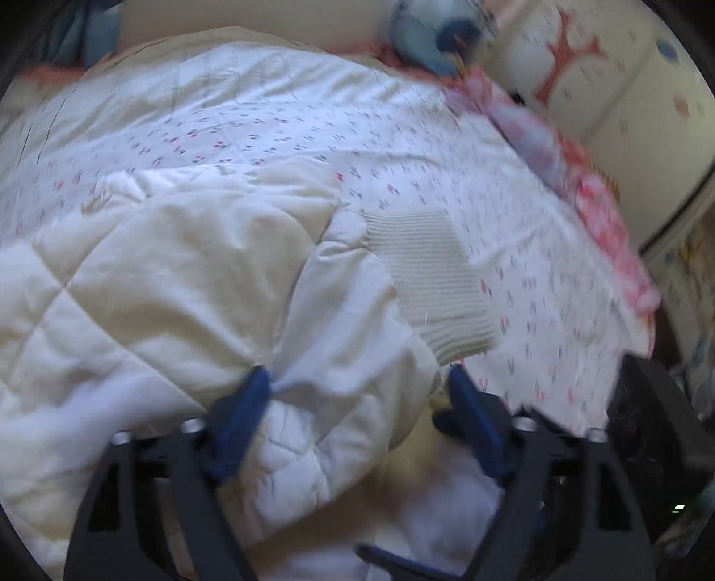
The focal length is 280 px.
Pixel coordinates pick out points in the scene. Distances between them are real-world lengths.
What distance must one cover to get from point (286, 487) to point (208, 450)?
0.041 meters

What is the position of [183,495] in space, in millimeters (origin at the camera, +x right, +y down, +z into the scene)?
(-40, 45, 41)

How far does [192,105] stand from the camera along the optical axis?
0.276 m

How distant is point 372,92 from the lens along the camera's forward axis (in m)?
0.464

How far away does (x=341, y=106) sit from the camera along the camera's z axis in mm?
392

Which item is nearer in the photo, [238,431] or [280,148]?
[238,431]

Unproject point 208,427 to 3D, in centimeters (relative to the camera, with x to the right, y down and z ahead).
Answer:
(-4.4, 3.7, 6.6)

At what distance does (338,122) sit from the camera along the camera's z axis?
1.138 ft

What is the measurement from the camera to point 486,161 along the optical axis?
0.512 m

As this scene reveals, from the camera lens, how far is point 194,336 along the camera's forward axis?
0.100 m

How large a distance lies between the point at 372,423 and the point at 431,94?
773 millimetres

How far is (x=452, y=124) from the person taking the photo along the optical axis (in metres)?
0.546

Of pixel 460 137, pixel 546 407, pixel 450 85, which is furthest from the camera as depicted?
pixel 450 85

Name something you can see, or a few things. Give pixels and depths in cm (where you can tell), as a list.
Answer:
- white cherry-print bedsheet (277,130): 29.2 cm
- cream quilted padded jacket (170,272)

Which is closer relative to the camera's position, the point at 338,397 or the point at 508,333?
the point at 338,397

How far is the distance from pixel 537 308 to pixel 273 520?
0.963ft

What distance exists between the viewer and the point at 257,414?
0.281 ft

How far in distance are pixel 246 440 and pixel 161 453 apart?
0.030 metres
